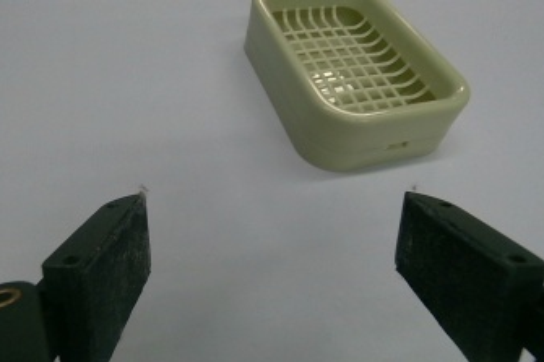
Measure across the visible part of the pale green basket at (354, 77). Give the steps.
Real span ≈ 10.3 cm
Edges: (263, 86), (468, 86)
Span in pixels = 468 − 263 = 205 px
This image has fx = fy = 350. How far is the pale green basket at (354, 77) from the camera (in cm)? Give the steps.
Depth = focal length × real span / span in pixels = 350 × 10.3 / 205 = 17.6 cm
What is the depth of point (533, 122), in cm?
21.2
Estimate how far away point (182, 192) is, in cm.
16.2
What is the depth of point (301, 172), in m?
0.17
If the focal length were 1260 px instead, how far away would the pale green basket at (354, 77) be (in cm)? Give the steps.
Depth = focal length × real span / span in pixels = 1260 × 10.3 / 205 = 63.3 cm
